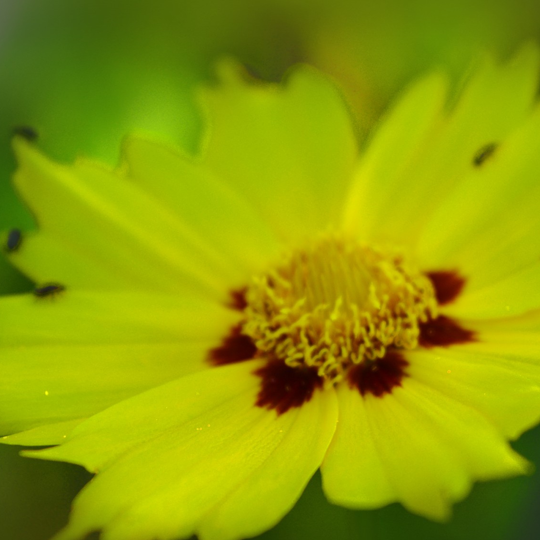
| the yellow disc florets depth value | 6.1 cm |
| the yellow disc florets real width | 1.1 cm |
| the yellow petal seen at (66, 358) z-depth | 6.1 cm |
